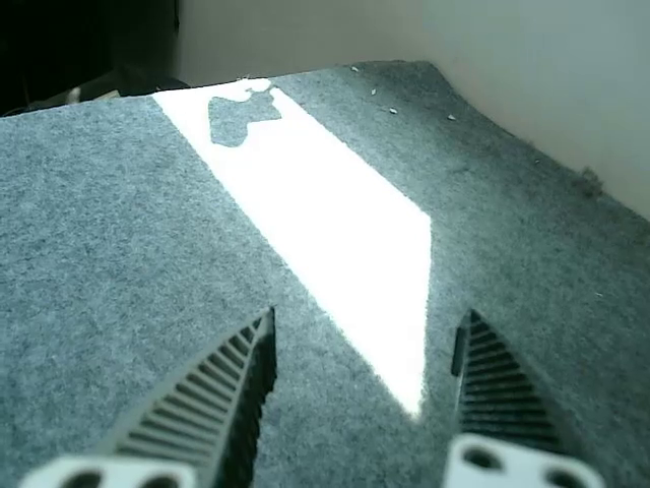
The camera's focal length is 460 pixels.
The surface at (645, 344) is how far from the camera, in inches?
12.7
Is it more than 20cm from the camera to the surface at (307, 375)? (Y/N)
Y
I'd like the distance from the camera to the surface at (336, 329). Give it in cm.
28.4
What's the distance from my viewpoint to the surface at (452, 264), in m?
0.347
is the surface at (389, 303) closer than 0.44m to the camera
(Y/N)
Y
